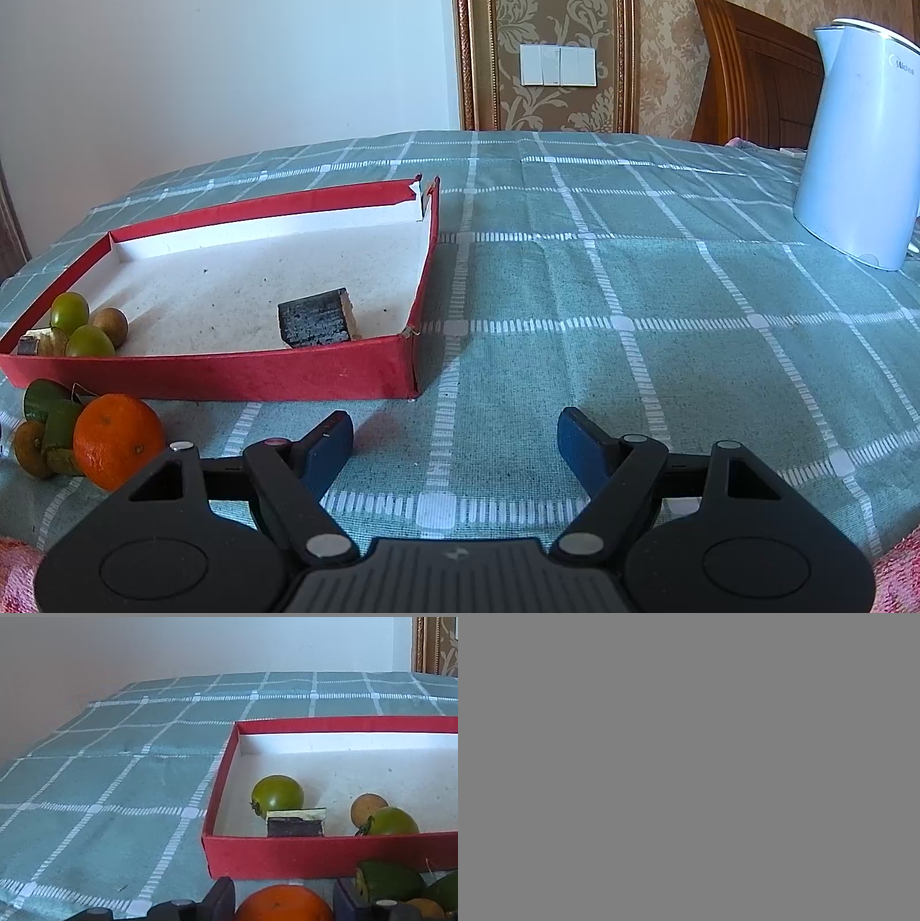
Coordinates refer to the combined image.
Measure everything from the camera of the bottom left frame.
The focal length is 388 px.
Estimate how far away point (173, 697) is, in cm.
58.5
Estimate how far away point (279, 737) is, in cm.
37.3
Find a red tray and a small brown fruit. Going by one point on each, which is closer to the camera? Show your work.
Red tray: pixel (410, 852), depth ≈ 20.7 cm
Small brown fruit: pixel (368, 808), depth ≈ 24.9 cm
Comparison: 20.7 < 24.9
Closer: red tray
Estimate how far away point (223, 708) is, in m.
0.53
